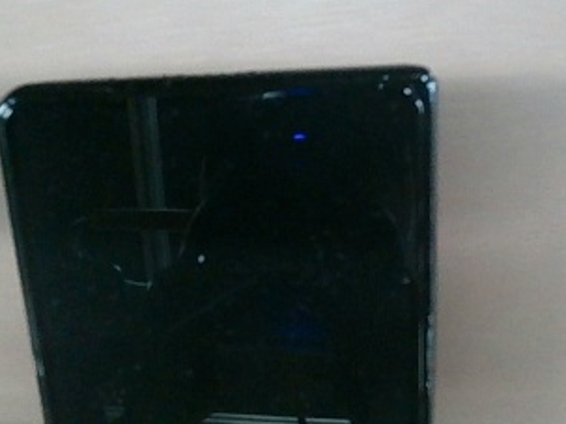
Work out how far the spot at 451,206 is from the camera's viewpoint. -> 15.4cm
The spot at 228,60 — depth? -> 14.9cm
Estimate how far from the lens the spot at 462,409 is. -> 16.5cm
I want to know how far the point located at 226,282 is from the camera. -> 11.8cm
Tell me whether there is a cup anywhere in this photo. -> No, there is no cup in view.
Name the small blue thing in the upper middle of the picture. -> A small blue light
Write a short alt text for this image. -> Glossy black device on a pale surface
